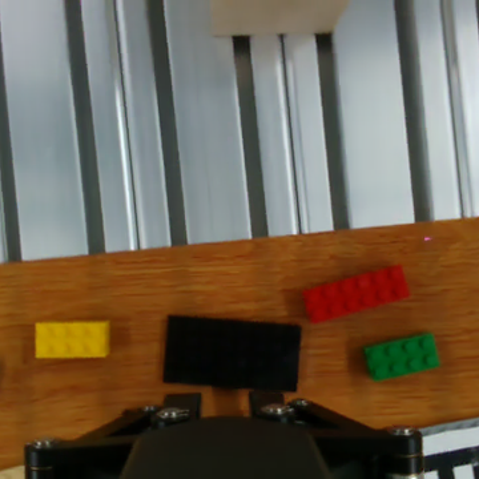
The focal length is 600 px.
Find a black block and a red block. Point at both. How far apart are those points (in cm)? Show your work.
Black block: at (233, 353), depth ≈ 28.4 cm
Red block: at (358, 293), depth ≈ 27.9 cm
Gap in the image plane ≈ 6.5 cm
Depth gap = 28.4 - 27.9 = 0.5 cm
Straight-line distance = √(gap in the image plane² + depth gap²) = √(6.5² + 0.5²) = 6.5 cm
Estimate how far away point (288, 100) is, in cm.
29.4
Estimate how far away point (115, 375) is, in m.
0.29
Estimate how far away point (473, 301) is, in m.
0.29
